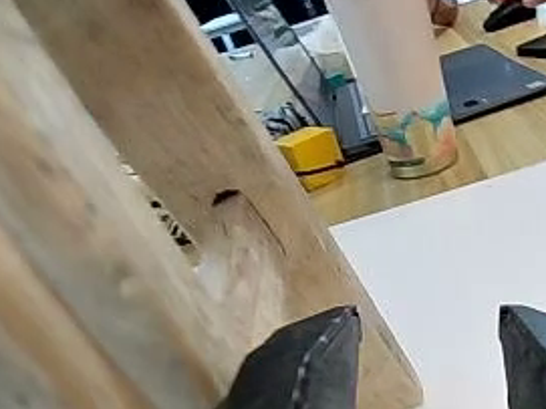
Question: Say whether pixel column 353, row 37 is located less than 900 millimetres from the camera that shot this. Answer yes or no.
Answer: Yes.

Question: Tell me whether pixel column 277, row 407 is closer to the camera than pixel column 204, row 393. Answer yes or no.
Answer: Yes.

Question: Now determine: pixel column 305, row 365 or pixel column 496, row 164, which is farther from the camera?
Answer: Pixel column 496, row 164 is further away.

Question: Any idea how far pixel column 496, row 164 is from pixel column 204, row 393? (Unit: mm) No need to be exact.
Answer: ~446 millimetres

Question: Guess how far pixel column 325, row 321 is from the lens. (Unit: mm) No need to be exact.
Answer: Depth: 87 millimetres.

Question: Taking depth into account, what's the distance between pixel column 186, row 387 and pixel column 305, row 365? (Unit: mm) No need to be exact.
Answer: Around 25 millimetres.

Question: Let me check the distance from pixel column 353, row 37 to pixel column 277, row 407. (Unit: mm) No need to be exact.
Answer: Close to 447 millimetres.

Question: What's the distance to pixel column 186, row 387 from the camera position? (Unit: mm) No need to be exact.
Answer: Maybe 92 millimetres.

